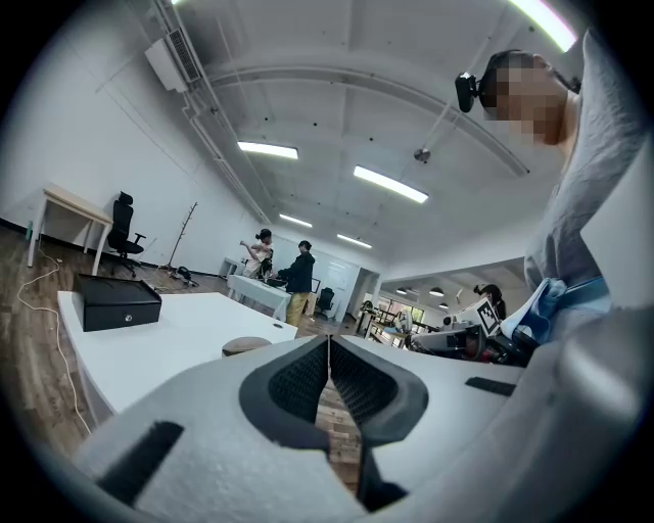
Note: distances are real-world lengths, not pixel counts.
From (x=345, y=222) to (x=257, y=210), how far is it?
300.1 cm

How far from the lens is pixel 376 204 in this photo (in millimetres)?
3776

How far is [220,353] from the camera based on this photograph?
0.35 m

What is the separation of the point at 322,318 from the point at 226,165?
492.6cm

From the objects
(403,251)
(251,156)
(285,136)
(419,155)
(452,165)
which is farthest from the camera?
(403,251)

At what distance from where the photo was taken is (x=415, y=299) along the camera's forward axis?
4850 millimetres

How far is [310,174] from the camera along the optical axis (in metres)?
3.54

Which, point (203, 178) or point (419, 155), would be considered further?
point (203, 178)

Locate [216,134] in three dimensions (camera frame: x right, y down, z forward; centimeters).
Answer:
(-226.0, -259.7, 221.6)

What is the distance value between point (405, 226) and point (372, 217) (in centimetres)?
98.0

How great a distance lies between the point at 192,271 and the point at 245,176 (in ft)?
9.80

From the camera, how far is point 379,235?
514.5cm

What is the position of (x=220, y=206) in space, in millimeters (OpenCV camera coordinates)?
(-2841, -1445, 3533)

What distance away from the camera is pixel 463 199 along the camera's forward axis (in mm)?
2393

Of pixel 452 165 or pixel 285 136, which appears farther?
pixel 285 136

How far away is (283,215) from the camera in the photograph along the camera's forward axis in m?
4.96

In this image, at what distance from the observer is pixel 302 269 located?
2439mm
